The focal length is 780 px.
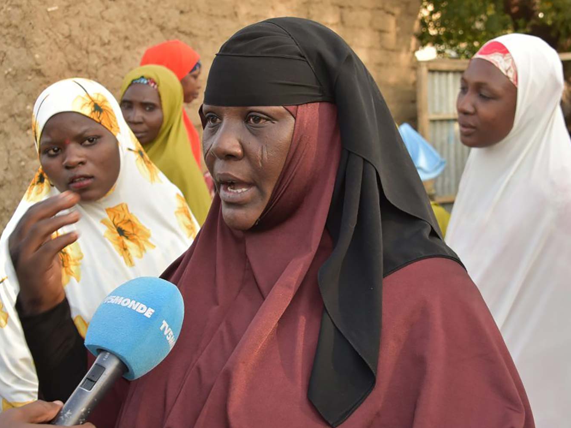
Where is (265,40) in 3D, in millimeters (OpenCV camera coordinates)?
(-48, -418, 1877)

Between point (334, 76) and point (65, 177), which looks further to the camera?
point (65, 177)

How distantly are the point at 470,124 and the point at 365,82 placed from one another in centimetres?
233

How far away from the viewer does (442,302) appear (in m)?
1.72

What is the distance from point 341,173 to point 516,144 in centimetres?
255

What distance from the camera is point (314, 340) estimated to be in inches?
68.4

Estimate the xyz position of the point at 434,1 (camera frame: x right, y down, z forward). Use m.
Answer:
(2.30, -3.28, 11.99)

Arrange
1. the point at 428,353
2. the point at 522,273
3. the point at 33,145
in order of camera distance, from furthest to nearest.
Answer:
the point at 33,145 > the point at 522,273 > the point at 428,353

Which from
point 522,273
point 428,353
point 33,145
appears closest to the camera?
point 428,353

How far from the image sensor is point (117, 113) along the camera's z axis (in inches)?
135

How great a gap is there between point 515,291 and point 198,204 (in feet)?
6.39

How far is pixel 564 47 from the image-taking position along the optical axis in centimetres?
1291

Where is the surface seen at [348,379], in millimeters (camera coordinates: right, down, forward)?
(133, 354, 1663)

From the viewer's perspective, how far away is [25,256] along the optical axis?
6.36ft

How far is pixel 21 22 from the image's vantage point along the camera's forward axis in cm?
475

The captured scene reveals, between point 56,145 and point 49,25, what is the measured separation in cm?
204

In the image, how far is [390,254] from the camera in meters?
1.79

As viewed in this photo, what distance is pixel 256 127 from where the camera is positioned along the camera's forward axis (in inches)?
73.1

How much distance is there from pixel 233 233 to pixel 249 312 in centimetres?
27

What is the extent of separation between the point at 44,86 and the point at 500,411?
3.97 m

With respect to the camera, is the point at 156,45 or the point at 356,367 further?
the point at 156,45

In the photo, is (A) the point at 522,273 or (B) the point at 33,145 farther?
(B) the point at 33,145

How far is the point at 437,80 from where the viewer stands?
9350 mm
